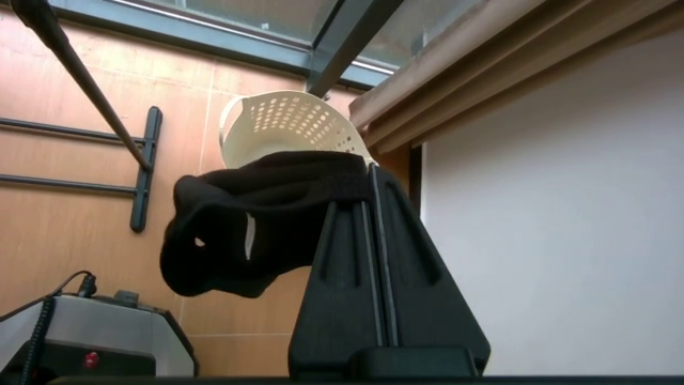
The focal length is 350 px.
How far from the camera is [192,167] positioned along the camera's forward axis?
1.188m

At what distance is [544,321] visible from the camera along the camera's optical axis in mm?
859

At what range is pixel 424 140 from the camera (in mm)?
1389

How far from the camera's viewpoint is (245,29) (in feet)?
4.129

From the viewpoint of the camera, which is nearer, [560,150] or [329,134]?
[560,150]

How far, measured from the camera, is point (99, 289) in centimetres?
104.5

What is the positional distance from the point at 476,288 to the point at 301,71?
1.008 meters

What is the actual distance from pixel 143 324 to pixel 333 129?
2.497 ft

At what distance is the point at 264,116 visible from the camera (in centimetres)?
111.2

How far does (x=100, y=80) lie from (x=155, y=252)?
595 mm

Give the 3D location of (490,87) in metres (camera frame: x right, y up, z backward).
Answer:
(0.389, 0.273, -0.874)

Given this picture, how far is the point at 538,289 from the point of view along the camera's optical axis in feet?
2.905

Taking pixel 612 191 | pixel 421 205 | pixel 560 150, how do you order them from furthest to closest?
pixel 421 205
pixel 560 150
pixel 612 191

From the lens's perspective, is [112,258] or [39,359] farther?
[112,258]

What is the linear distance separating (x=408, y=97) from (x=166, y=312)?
35.98 inches

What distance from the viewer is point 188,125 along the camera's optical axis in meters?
1.208

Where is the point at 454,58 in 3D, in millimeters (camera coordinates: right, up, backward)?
(281, 326, -823)

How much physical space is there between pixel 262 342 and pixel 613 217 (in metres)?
1.076

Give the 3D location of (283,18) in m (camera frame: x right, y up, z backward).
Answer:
(-0.189, 0.619, -1.214)

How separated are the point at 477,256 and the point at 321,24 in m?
0.957

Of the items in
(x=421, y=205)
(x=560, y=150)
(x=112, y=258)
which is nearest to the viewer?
(x=560, y=150)

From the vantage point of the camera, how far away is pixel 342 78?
1.394 metres

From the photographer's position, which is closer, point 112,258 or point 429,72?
point 429,72
